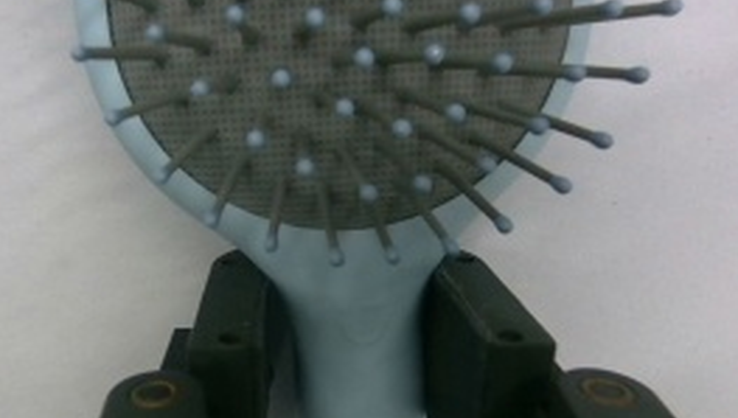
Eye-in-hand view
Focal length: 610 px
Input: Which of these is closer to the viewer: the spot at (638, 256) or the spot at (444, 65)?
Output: the spot at (444, 65)
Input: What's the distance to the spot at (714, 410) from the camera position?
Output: about 0.123 m
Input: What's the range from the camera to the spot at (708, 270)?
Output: about 0.118 m
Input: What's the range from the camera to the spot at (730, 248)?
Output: about 0.117 m
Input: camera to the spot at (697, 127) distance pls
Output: about 0.113 m
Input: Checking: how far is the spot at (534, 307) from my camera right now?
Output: about 0.115 m
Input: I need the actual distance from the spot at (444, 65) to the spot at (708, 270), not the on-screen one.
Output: about 0.072 m
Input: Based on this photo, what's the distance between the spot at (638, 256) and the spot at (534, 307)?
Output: about 0.020 m
